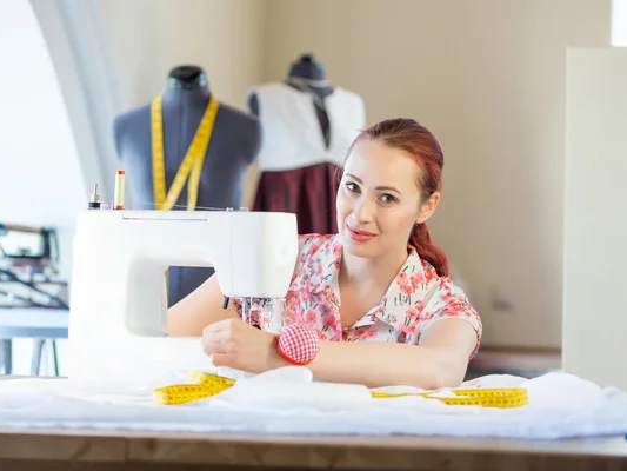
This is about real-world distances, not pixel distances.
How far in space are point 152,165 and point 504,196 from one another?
274cm

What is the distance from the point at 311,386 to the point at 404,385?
32 cm

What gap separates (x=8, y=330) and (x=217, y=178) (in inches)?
37.3

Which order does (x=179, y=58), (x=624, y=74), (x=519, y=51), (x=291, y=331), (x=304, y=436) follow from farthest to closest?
(x=519, y=51) > (x=179, y=58) > (x=624, y=74) > (x=291, y=331) > (x=304, y=436)

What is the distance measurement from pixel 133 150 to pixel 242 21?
2.17 m

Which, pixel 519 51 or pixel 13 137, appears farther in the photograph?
pixel 519 51

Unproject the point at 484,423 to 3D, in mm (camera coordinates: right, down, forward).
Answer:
(195, 214, 1141)

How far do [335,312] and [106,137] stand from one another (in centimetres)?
224

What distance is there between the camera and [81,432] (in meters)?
1.09

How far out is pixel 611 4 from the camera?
5.58 m

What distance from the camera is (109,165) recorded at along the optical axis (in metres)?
4.00

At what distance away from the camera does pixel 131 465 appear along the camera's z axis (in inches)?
42.6

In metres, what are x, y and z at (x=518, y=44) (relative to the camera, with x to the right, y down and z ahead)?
(1.16, -1.08, 5.66)

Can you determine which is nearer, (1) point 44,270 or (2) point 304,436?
(2) point 304,436

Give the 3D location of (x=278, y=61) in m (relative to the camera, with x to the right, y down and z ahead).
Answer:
(-0.21, -1.03, 5.92)

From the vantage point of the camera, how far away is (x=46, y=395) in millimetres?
1196

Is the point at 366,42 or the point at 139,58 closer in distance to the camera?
the point at 139,58

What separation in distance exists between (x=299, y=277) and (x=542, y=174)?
3.81 metres

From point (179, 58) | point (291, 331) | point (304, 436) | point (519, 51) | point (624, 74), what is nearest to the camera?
point (304, 436)

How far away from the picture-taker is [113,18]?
12.7ft

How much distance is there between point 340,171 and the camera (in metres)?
2.24

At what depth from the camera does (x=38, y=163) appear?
13.1 feet

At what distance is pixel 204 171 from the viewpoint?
11.4ft
